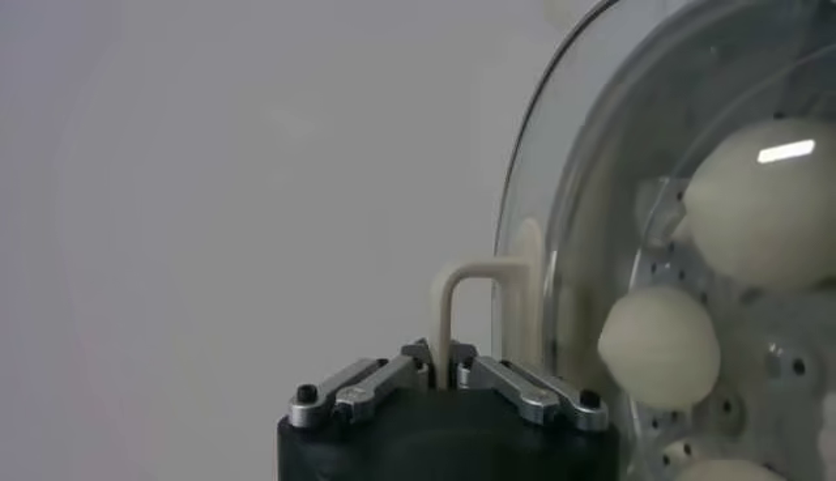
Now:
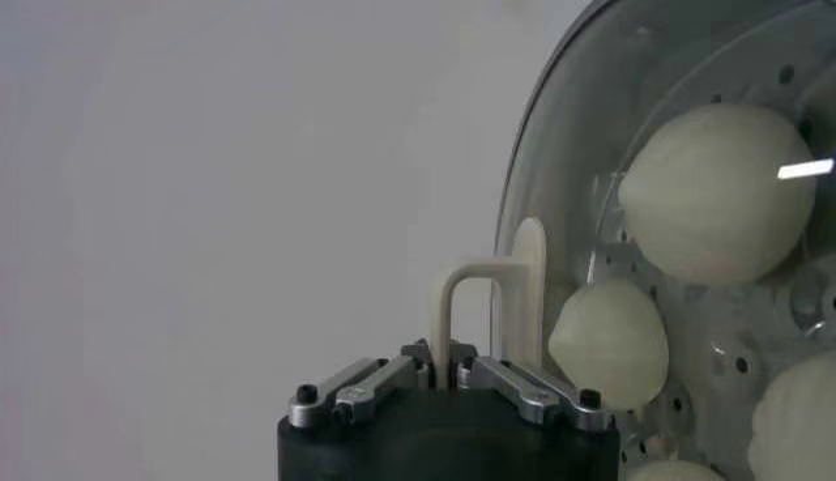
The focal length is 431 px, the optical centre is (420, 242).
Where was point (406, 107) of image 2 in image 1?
[449, 117]
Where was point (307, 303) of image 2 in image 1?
[343, 301]
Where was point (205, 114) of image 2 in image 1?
[257, 114]
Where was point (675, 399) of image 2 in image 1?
[725, 401]
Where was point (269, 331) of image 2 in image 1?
[305, 326]
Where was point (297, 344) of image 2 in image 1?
[330, 340]
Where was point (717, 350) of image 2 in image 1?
[769, 354]
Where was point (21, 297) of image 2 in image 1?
[72, 280]
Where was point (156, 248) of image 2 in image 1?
[201, 240]
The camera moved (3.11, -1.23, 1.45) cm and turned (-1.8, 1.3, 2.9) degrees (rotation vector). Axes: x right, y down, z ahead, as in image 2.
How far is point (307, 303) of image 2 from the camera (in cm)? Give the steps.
In image 1: (343, 301)
Lens distortion: small
With the camera's turn undone = (343, 301) rotated by (1.8, -1.3, -2.9) degrees = (336, 292)
Shift in x = 336 - 307 = 29 px
Pixels from centre = 336 - 420 = -84 px
Depth = (focal length × move right - pixels from centre × move ahead) / shift = (431 × 3.11 - (-84) × 1.45) / 29 = (1340.41 - (-121.8)) / 29 = 1462.21 / 29 = 50.4 cm
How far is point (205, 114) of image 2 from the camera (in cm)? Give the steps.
In image 1: (257, 114)
Lens distortion: small
With the camera's turn undone = (257, 114) rotated by (1.8, -1.3, -2.9) degrees = (237, 107)
Shift in x = 237 - 205 = 32 px
Pixels from centre = 237 - 420 = -183 px
Depth = (focal length × move right - pixels from centre × move ahead) / shift = (431 × 3.11 - (-183) × 1.45) / 32 = (1340.41 - (-265.35)) / 32 = 1605.76 / 32 = 50.2 cm
